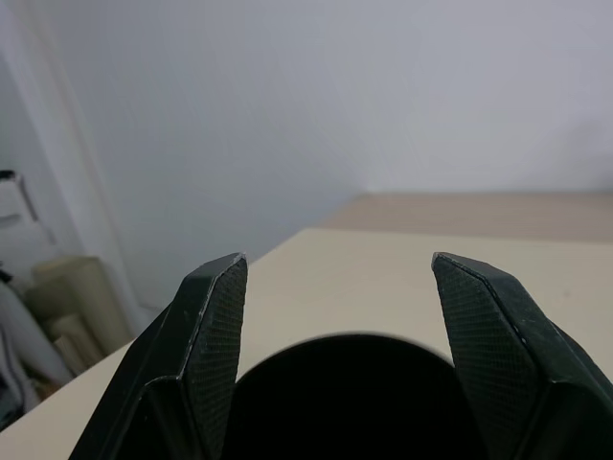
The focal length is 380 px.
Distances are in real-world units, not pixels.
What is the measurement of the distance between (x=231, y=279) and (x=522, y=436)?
6.3cm

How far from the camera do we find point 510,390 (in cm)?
6.5

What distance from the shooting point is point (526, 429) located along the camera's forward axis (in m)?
0.062

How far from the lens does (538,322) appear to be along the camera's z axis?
6.5cm

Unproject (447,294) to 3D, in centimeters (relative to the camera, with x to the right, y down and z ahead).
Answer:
(3.6, 1.6, 9.6)

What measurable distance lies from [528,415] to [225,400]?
5.5 cm

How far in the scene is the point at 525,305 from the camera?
0.069 meters

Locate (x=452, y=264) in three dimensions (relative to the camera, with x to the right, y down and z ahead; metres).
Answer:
(0.035, 0.008, 0.091)

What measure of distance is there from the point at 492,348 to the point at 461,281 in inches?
0.75

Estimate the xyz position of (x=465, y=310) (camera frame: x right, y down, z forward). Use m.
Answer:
(0.035, 0.017, 0.083)

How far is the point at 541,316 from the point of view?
0.066 meters

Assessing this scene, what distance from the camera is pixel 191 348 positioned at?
6.1 centimetres

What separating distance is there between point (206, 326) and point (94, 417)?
21 millimetres

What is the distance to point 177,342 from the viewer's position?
62 millimetres

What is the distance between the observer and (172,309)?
0.069m

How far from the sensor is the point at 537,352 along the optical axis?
60 mm
